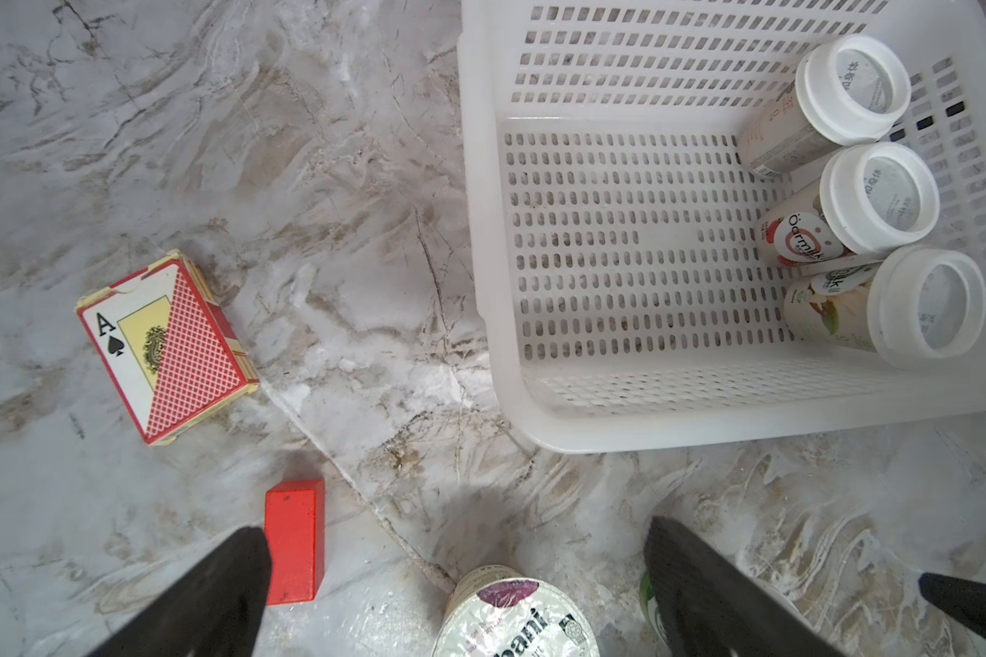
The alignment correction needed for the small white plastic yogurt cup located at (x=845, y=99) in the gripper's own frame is 0.235 m to the right and 0.091 m up.
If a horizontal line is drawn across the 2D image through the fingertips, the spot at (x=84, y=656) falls below it.
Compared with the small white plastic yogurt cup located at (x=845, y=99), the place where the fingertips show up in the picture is lower.
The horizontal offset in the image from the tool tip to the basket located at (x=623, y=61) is 0.116 m to the right.
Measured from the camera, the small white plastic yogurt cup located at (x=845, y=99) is 0.239 m away.
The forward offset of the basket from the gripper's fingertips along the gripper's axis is 0.263 m.
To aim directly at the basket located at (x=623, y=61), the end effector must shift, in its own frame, up.
